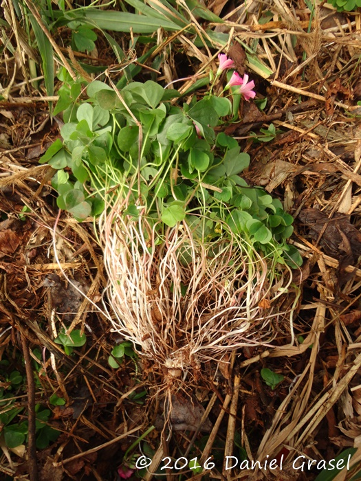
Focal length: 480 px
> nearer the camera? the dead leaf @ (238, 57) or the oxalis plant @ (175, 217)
the oxalis plant
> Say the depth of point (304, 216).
about 15.6 inches
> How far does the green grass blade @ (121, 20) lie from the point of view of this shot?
about 15.3 inches
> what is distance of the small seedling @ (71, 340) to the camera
about 15.5 inches
